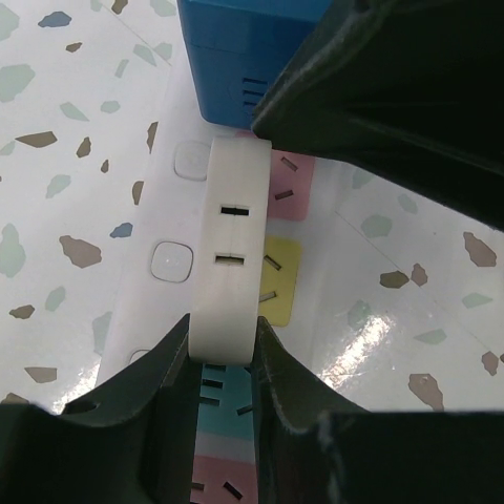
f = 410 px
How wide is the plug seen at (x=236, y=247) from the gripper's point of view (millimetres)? 16
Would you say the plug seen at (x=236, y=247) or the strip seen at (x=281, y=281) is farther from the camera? strip
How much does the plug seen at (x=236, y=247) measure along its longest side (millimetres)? 60
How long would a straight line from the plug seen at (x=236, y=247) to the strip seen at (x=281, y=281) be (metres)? 0.06
